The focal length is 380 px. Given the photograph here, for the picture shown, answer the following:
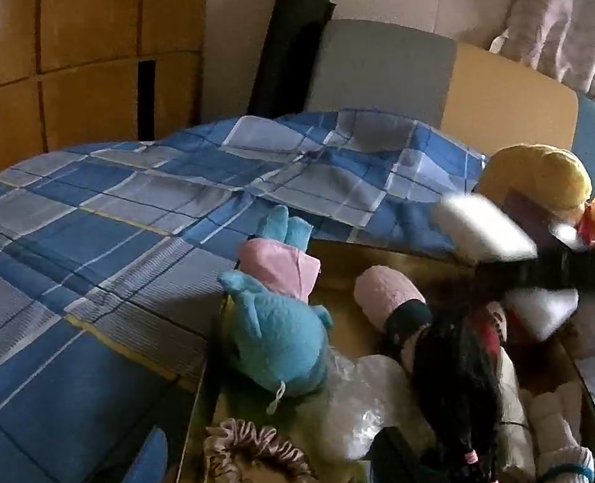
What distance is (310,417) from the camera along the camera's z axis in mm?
224

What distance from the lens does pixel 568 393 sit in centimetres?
22.0

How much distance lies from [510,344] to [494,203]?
0.179 metres

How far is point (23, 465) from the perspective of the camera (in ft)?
0.506

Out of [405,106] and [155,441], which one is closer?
[155,441]

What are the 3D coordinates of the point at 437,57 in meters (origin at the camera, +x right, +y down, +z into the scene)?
(0.386, -0.531, 0.921)

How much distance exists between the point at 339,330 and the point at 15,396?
0.848ft

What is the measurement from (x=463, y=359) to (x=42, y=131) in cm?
96.2

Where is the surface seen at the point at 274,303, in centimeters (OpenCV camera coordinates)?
(-1.3, 3.7, 22.3)

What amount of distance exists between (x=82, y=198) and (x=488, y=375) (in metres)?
0.522

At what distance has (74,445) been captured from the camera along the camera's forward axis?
0.582 feet

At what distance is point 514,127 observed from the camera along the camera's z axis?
0.884 meters

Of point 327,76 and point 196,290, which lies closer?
point 196,290

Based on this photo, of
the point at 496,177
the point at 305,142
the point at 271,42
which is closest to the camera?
the point at 496,177

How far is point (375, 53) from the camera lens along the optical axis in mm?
970

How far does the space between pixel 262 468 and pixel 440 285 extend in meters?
0.238

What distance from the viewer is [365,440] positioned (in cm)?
18.4

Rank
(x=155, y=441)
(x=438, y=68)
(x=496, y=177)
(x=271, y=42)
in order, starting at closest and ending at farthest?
1. (x=155, y=441)
2. (x=496, y=177)
3. (x=438, y=68)
4. (x=271, y=42)

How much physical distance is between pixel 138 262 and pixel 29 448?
21.7cm

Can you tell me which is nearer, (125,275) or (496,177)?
(125,275)

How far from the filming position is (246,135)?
0.753 m

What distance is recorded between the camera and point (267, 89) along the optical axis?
1132 millimetres

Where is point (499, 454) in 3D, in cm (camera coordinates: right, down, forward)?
(13.0, 12.3, 18.3)
